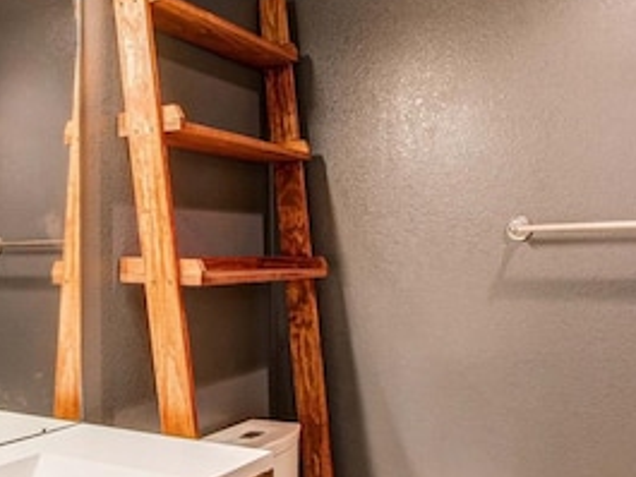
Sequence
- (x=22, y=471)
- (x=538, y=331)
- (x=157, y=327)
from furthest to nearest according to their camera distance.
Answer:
(x=538, y=331) → (x=157, y=327) → (x=22, y=471)

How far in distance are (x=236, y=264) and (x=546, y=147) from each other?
0.88m

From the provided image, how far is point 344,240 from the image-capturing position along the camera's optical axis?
2.15 meters

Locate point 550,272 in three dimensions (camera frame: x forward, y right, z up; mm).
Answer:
(1894, 606, -95)

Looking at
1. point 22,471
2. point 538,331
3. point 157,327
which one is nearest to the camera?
point 22,471

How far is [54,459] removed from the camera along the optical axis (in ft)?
4.13

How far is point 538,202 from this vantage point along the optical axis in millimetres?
1919

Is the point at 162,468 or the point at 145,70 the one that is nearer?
the point at 162,468

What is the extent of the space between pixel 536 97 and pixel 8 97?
4.36ft

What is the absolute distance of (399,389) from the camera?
205 centimetres

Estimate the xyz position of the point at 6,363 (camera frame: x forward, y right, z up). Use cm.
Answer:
(137, -65, -26)

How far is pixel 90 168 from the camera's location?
5.21ft

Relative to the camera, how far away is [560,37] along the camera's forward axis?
6.29ft

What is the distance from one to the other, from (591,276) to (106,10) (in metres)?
1.38

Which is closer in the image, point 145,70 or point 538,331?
point 145,70

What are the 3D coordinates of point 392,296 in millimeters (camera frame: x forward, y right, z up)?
(2078, 212, -177)

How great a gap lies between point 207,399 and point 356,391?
1.53 feet

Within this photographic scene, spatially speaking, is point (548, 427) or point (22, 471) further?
point (548, 427)

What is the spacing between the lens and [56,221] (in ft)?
4.90

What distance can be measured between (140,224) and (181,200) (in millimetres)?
282

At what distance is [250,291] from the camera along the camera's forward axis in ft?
7.13

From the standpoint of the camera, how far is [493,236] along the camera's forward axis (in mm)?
1962

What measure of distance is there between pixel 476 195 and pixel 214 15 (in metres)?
0.87
